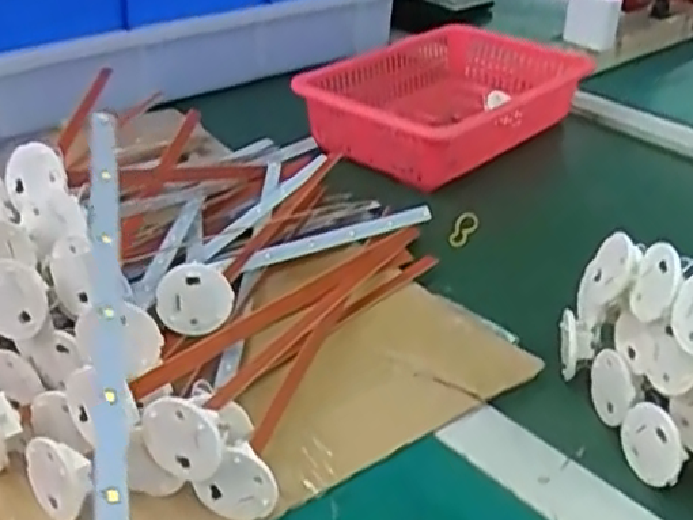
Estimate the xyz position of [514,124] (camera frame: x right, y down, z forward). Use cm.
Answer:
(14.5, -11.8, 72.7)

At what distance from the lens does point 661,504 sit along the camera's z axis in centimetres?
41.0

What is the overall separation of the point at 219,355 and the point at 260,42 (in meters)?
0.49

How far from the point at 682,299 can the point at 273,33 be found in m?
0.58

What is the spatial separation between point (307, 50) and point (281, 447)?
0.60 m

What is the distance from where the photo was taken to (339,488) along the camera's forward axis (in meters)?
0.40

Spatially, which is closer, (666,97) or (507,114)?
(507,114)

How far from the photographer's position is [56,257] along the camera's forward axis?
15.67 inches

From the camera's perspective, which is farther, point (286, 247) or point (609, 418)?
point (286, 247)

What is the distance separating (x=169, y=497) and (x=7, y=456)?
0.256 ft

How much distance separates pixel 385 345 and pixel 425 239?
0.14m

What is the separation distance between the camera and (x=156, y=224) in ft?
1.67

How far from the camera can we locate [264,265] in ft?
1.72

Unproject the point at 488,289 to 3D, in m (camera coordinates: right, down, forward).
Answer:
(0.098, 0.021, 0.585)

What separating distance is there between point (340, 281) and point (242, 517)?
0.18 meters

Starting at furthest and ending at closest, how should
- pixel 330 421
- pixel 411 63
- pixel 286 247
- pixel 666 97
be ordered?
1. pixel 666 97
2. pixel 411 63
3. pixel 286 247
4. pixel 330 421

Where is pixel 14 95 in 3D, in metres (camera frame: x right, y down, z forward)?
(-0.282, -0.139, 0.706)

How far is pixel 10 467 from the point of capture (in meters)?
0.41

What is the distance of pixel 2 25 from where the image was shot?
2.419 ft

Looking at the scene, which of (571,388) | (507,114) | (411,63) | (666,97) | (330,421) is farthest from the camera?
(666,97)

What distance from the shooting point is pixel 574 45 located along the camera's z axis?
0.90m

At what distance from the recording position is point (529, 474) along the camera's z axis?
1.338 ft

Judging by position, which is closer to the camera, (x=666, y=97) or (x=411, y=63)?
(x=411, y=63)
